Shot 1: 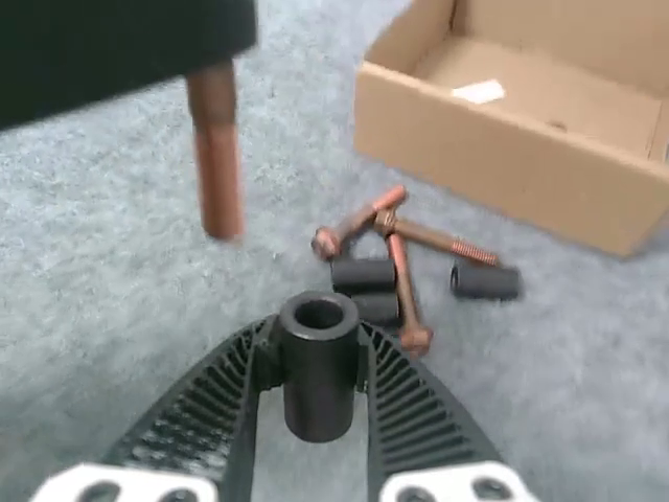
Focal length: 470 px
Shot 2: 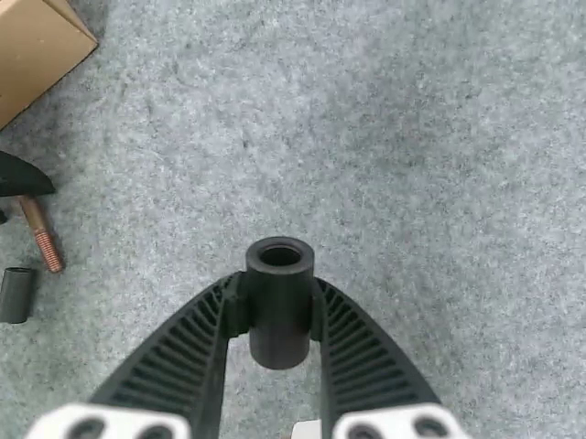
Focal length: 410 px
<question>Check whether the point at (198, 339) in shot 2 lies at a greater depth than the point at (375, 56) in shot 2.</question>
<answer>Nope</answer>
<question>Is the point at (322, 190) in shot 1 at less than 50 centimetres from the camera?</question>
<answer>Yep</answer>
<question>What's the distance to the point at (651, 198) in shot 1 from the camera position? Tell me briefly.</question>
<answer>24.3 centimetres or so.</answer>
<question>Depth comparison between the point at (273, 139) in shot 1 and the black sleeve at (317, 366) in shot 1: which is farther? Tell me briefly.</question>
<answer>Farther: the point at (273, 139) in shot 1</answer>
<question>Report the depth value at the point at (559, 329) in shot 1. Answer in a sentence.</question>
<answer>I'd say 25.9 centimetres.</answer>
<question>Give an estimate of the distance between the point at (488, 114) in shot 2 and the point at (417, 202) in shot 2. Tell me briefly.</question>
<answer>Around 7.1 centimetres.</answer>
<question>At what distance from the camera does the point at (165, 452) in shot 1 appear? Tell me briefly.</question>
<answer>Approximately 7.6 centimetres.</answer>
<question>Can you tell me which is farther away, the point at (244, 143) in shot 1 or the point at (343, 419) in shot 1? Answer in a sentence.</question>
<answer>It would be the point at (244, 143) in shot 1.</answer>
